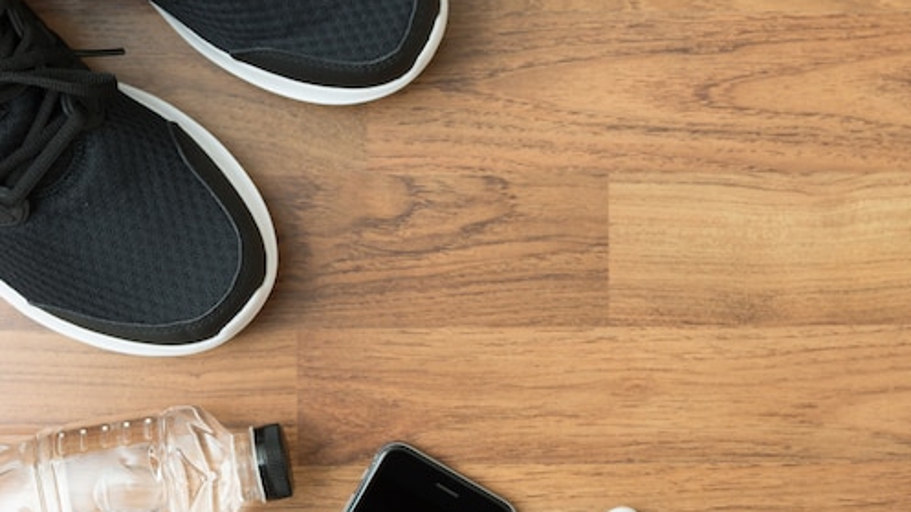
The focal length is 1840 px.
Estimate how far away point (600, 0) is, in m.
0.768
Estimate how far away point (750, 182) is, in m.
0.771
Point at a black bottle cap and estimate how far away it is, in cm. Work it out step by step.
Position in the image: (274, 461)
Edges: (266, 426), (279, 498)
Size in the image = √((279 − 266)² + (498 − 426)²) = 73 px
Physical size ≈ 2.9 cm
Distance from the camera = focal length × physical size ÷ size in the image = 1840 × 2.9 ÷ 73 = 73.1 cm
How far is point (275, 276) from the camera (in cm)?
75.8
